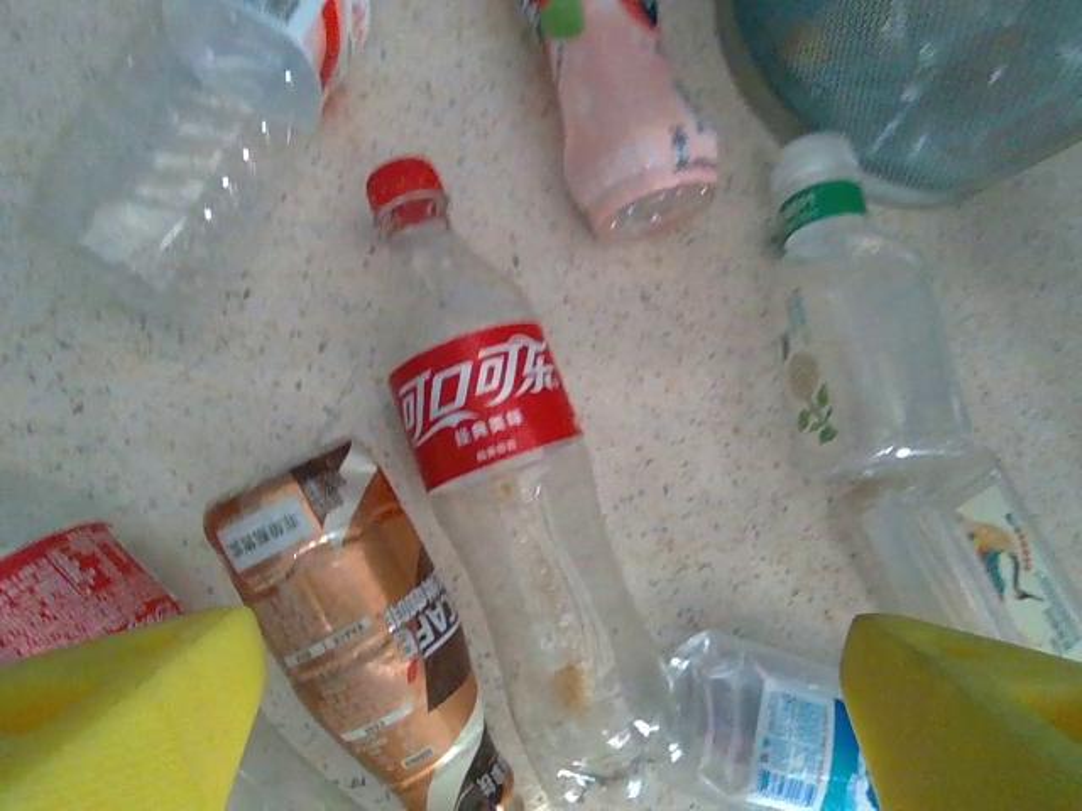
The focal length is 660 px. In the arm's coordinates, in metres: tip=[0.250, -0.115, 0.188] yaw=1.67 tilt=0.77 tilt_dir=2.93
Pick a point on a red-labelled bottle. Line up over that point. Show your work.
Red-labelled bottle: at (491, 423)
Going straight down, the gripper lands at: (440, 604)
Offset right in the picture ≈ 0.013 m
Offset up in the picture ≈ 0.058 m
Picture right, in the arm's axes = (cos(yaw), sin(yaw)) = (cos(1.67), sin(1.67)) = (-0.099, 0.995)
Picture up, in the arm's axes = (-sin(yaw), cos(yaw)) = (-0.995, -0.099)
Move = offset right * picture right + offset up * picture up = 0.013 * (-0.099, 0.995) + 0.058 * (-0.995, -0.099) = (-0.059, 0.007) m
New position = tip + move = (0.250, -0.115) + (-0.059, 0.007) = (0.191, -0.108) m
Distance to move = sqrt((-0.059)^2 + 0.007^2) = 0.059 m
Lined up before moving (within 0.02 m)? 0.059 >= 0.02, so no
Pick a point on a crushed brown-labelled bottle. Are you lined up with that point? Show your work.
Crushed brown-labelled bottle: at (364, 625)
Going straight down, the gripper lands at: (440, 604)
Offset right in the picture ≈ -0.024 m
Offset up in the picture ≈ -0.007 m
Picture right, in the arm's axes = (cos(yaw), sin(yaw)) = (cos(1.67), sin(1.67)) = (-0.099, 0.995)
Picture up, in the arm's axes = (-sin(yaw), cos(yaw)) = (-0.995, -0.099)
Move = offset right * picture right + offset up * picture up = -0.024 * (-0.099, 0.995) + (-0.007) * (-0.995, -0.099) = (0.009, -0.023) m
New position = tip + move = (0.250, -0.115) + (0.009, -0.023) = (0.259, -0.138) m
Distance to move = sqrt(0.009^2 + (-0.023)^2) = 0.025 m
Lined up (within 0.02 m)? 0.025 >= 0.02, so no
